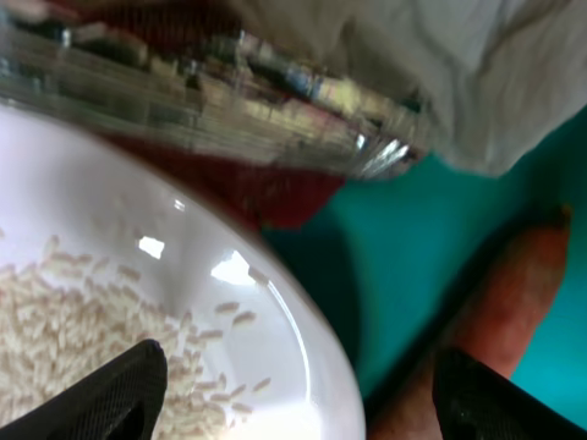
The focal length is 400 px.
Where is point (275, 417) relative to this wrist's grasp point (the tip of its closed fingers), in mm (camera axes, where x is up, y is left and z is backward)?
(-27, 7, -27)

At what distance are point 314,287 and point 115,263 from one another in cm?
5.0

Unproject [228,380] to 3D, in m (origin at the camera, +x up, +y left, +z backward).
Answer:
(-0.047, 0.019, -0.116)

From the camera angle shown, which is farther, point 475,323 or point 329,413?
point 329,413

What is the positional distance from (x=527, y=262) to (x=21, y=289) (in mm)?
125

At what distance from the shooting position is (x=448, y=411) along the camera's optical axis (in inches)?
3.43

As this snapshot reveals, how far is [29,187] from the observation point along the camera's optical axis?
0.295 feet

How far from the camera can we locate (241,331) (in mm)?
106

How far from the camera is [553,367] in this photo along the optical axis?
0.114 metres

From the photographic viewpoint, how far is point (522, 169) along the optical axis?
8.6 centimetres

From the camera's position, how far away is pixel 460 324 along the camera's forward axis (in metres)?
0.101

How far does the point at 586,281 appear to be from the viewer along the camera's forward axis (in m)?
0.099

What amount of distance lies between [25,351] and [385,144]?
0.354 feet

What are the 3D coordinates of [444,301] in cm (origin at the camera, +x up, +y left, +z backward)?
(-2.2, -4.0, -10.4)

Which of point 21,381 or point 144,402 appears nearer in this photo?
point 144,402

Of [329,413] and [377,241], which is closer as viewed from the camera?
[377,241]

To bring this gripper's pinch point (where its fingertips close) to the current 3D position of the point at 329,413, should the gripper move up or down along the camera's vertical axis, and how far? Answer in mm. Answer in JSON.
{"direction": "down", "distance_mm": 24}

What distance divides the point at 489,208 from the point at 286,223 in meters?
0.047

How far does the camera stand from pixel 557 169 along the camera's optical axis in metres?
0.086

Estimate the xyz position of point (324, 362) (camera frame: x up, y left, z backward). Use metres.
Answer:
(-0.039, -0.009, -0.108)

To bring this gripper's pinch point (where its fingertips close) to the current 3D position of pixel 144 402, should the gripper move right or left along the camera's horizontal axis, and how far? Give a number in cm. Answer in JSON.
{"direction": "left", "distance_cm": 3.3}

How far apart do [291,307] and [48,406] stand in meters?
0.054

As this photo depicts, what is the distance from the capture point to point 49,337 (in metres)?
0.106

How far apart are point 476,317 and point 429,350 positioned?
20mm

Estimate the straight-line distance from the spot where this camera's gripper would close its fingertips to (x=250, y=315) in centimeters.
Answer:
1.7
